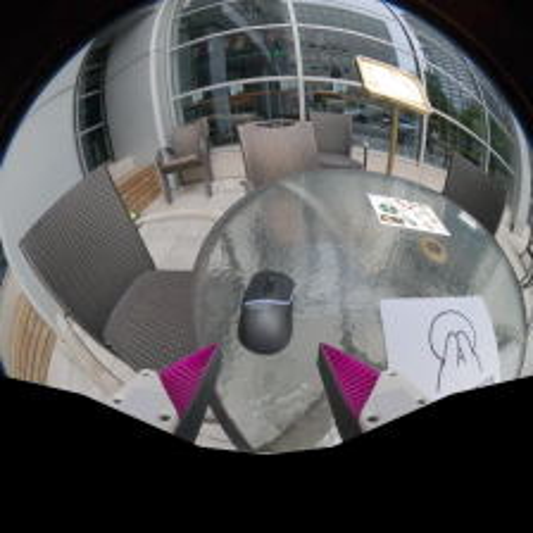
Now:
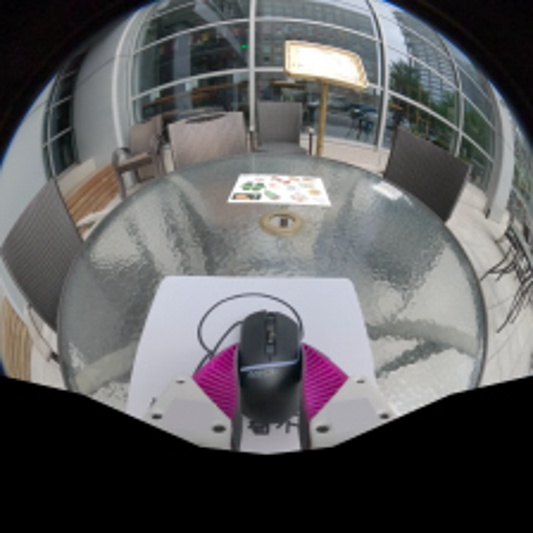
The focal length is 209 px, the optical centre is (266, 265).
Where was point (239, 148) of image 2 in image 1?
[311, 158]
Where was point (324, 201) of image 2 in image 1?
[444, 230]
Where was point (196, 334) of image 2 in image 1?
[430, 348]
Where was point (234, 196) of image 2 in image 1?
[381, 217]
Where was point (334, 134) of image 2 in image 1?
[379, 147]
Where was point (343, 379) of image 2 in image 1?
on the gripper
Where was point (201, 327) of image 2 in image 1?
[430, 342]
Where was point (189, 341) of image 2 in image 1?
[425, 353]
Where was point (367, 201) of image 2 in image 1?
[464, 231]
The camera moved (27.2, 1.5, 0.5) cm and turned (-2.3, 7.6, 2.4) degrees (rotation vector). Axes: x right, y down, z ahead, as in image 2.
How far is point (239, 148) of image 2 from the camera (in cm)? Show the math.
In image 1: (311, 158)
Lens distortion: too large to triangulate
Depth ~ 117.0 cm
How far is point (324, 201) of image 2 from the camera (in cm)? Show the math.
In image 1: (444, 230)
Lens distortion: too large to triangulate
Depth ~ 42.4 cm
